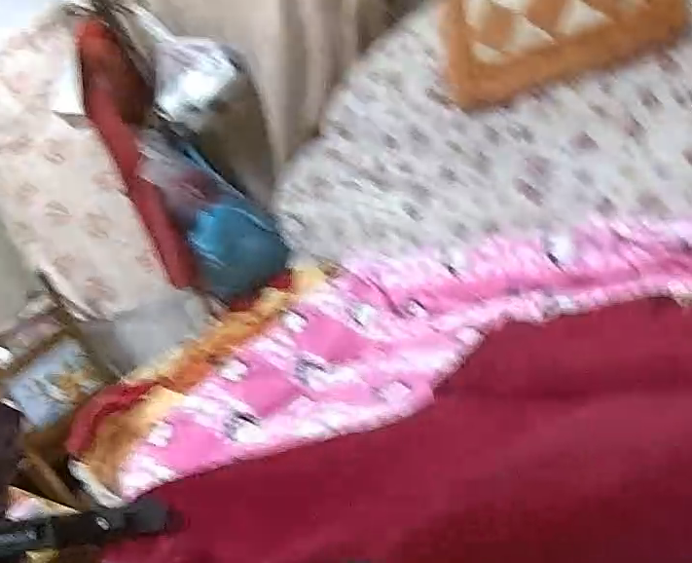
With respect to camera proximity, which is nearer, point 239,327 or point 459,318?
point 459,318

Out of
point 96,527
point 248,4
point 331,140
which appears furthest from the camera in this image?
point 248,4

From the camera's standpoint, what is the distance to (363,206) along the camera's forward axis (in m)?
1.125

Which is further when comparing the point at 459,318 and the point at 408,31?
the point at 408,31

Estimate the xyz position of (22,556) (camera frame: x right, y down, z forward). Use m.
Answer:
(-0.179, 0.135, 0.262)

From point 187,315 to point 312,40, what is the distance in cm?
90.0

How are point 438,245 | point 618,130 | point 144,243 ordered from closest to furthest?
point 618,130
point 438,245
point 144,243

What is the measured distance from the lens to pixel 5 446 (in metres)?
0.339

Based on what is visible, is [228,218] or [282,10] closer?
[282,10]

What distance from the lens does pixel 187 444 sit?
75.8cm

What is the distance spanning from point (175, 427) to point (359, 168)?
1.965 feet

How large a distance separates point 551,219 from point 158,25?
1298mm

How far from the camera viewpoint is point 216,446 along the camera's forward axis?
0.759m

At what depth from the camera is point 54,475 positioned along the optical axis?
1.440 metres

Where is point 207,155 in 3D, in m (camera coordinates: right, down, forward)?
(-0.386, -0.367, 1.634)

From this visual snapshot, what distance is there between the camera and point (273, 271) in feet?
4.876

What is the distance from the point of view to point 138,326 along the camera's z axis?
6.026 ft

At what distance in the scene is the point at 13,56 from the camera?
1.686 meters

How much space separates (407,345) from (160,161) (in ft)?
3.019

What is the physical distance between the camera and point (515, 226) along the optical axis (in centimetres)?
81.9

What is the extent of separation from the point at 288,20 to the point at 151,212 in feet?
1.918

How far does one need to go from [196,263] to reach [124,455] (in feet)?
2.297

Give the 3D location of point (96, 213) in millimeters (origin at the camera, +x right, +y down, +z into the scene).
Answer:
(-776, -244, 1763)
